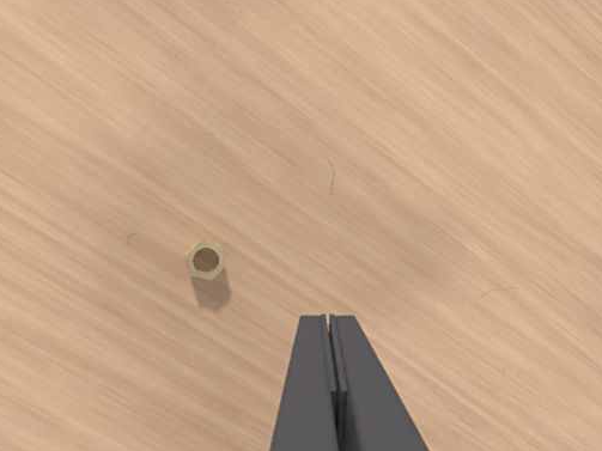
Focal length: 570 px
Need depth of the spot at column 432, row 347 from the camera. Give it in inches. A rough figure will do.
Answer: Approximately 7 in.
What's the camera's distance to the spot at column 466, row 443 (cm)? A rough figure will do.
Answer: Looks like 18 cm.
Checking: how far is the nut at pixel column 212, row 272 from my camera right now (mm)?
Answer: I'd say 152 mm.
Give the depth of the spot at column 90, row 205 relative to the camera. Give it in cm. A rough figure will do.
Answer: The spot at column 90, row 205 sits about 15 cm away.
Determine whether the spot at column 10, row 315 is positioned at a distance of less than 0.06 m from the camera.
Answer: No.
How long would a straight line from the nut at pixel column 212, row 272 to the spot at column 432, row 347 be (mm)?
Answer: Somewhere around 72 mm.
